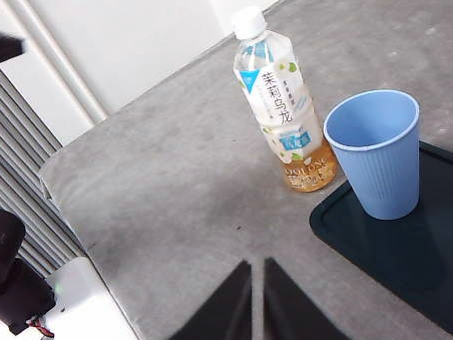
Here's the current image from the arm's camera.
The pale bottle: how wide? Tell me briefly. Maybe 2.3 in.
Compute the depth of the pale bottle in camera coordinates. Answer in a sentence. The depth is 17.2 in.
